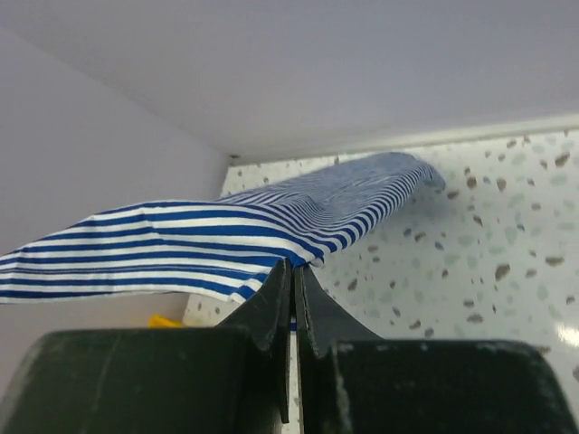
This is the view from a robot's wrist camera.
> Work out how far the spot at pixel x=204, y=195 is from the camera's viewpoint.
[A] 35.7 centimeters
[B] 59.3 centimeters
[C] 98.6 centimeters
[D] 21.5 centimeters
C
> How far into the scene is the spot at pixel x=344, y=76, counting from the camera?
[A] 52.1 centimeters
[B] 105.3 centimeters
A
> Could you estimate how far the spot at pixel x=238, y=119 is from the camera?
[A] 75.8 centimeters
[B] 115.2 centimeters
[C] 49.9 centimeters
A
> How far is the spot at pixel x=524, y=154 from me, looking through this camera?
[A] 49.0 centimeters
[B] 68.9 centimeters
A
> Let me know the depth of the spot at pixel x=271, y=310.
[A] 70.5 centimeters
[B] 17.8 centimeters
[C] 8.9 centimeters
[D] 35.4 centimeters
C
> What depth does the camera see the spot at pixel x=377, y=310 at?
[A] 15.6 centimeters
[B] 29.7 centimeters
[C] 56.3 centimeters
C
